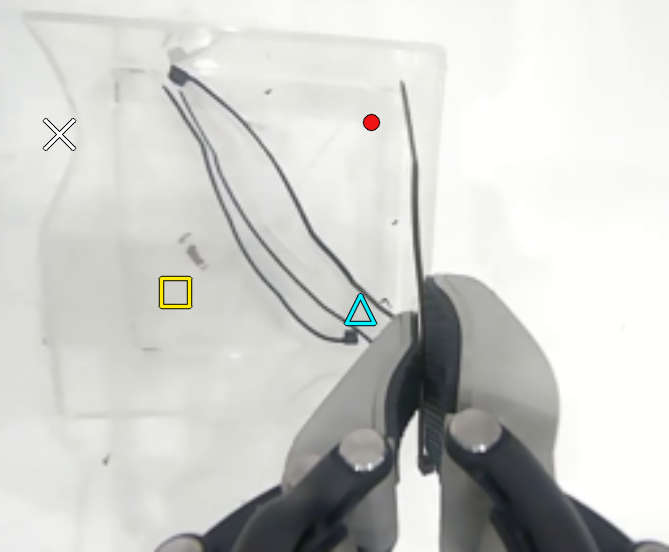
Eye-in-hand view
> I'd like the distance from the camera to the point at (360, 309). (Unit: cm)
17.0 centimetres
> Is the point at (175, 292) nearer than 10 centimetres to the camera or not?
no
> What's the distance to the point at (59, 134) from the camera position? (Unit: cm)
15.0 centimetres
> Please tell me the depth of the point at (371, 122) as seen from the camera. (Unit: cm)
15.9 centimetres
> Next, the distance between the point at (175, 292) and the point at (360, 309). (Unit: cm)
6.0 centimetres
